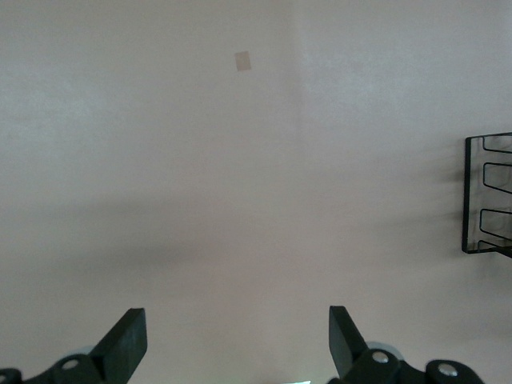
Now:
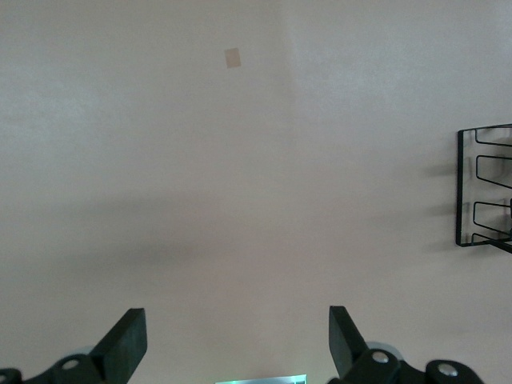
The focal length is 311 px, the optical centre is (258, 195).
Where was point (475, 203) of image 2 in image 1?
[482, 210]
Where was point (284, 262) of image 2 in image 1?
[290, 267]
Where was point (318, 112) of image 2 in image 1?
[327, 117]
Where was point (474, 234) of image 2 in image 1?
[480, 241]
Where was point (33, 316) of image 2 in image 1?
[33, 319]
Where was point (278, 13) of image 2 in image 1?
[288, 17]
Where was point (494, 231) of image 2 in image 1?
[501, 238]
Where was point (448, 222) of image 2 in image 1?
[454, 229]
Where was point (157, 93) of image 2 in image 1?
[165, 95]
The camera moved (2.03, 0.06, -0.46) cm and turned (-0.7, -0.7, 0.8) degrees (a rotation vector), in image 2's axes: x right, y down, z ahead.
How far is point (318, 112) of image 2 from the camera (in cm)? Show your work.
In image 1: (327, 117)
Lens distortion: small
Corrected for the turn = (327, 117) rotated by (0.7, 0.7, -0.8) degrees = (330, 112)
Disparity in x = 330 - 318 = 12 px
Pixels from centre = 330 - 258 = 72 px
Depth = (focal length * move right - pixels from centre * move ahead) / disparity = (311 * 2.03 - 72 * (-0.46)) / 12 = (631.33 - (-33.12)) / 12 = 664.45 / 12 = 55.4 cm
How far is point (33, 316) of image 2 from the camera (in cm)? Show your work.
In image 1: (33, 319)
Lens distortion: small
Corrected for the turn = (33, 319) rotated by (0.7, 0.7, -0.8) degrees = (41, 317)
Disparity in x = 41 - 33 = 8 px, too small to triangulate
Depth ~ 60.5 cm
